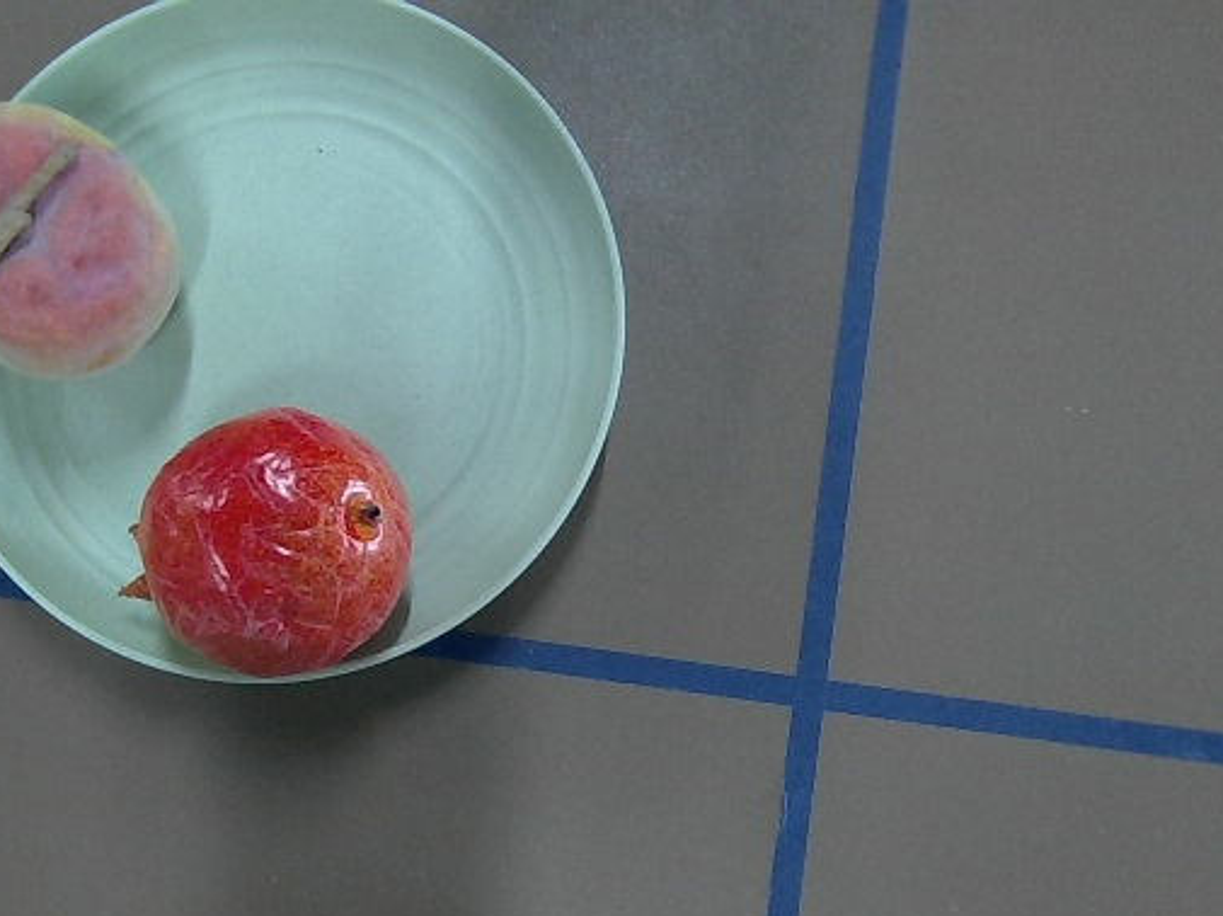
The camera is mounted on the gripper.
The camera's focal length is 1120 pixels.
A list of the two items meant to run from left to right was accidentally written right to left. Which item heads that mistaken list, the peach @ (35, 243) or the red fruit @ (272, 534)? The red fruit.
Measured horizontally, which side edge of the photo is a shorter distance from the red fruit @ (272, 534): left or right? Left.
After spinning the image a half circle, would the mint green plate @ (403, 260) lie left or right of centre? Right.
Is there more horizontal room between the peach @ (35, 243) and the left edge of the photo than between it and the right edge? No.
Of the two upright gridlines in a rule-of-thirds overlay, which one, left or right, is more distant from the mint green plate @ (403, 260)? Right.
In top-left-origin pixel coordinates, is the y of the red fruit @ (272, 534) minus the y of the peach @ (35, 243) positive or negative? Positive.
